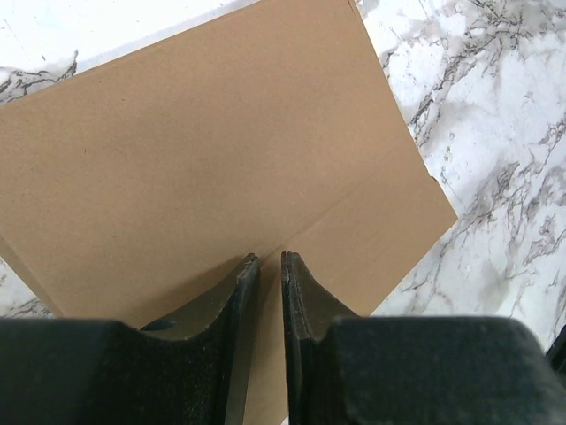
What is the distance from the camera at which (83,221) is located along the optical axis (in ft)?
0.45

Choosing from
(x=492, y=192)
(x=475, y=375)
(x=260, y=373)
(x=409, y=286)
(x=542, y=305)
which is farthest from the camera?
(x=542, y=305)

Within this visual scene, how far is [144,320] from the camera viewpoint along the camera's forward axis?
145 mm

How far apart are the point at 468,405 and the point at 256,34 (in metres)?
0.19

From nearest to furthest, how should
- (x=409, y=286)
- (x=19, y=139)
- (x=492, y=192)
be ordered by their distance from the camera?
(x=19, y=139) < (x=409, y=286) < (x=492, y=192)

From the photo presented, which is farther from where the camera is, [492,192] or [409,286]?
[492,192]

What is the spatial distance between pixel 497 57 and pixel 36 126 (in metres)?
0.35

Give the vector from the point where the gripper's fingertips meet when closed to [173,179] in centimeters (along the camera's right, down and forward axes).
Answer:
(-4.2, -3.5, 0.3)

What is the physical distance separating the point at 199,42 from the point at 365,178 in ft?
0.36

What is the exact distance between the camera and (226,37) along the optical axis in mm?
173

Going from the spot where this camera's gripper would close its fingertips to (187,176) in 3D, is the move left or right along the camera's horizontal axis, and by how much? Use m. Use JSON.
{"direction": "left", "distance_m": 0.037}

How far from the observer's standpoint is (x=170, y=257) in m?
0.15

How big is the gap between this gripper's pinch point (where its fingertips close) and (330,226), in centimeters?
4.8

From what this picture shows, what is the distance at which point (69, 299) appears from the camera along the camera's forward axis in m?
0.14

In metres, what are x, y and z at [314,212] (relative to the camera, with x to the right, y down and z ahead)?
(0.014, -0.003, 0.179)

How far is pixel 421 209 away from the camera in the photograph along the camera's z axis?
21.6 centimetres

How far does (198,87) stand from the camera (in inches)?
6.37

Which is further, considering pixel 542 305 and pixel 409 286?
pixel 542 305

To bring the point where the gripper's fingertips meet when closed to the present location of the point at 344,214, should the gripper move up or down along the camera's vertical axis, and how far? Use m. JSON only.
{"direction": "up", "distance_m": 0.020}

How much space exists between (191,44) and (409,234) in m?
0.16

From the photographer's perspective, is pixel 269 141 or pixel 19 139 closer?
pixel 19 139

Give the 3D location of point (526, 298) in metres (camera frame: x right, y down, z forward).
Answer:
(0.244, 0.083, 0.348)

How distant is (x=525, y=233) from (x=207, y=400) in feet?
1.23

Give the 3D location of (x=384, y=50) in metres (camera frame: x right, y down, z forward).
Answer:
(0.069, -0.117, 0.242)

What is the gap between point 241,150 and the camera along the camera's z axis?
0.17 m

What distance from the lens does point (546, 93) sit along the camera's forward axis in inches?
13.64

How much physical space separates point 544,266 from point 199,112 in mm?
384
